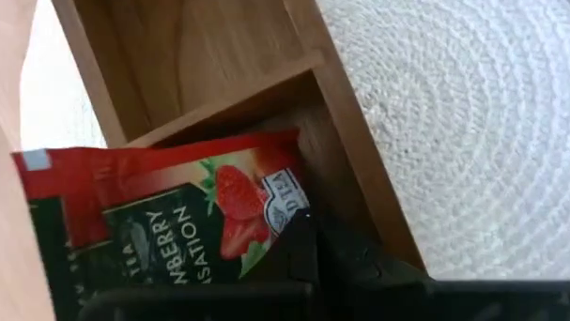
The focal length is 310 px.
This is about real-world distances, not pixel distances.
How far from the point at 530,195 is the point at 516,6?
8.3 cm

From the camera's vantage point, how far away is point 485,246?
14.0 centimetres

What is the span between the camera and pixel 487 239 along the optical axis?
0.140 m

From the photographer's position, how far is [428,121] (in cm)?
14.3

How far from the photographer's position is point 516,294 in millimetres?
35

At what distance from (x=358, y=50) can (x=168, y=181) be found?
0.109 metres

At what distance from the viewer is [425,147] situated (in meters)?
0.144

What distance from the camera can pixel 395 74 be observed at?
14.4 cm

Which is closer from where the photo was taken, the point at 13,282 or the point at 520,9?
the point at 520,9

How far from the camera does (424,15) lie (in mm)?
139

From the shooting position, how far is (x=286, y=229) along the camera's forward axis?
0.278 feet

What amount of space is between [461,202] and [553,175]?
1.51 inches

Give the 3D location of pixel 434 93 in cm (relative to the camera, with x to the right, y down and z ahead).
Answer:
(6.9, -3.1, 14.1)

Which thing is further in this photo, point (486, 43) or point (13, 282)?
point (13, 282)

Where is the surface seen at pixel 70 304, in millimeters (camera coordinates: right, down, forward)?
(-47, 32, 66)

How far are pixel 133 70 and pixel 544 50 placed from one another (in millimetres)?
188
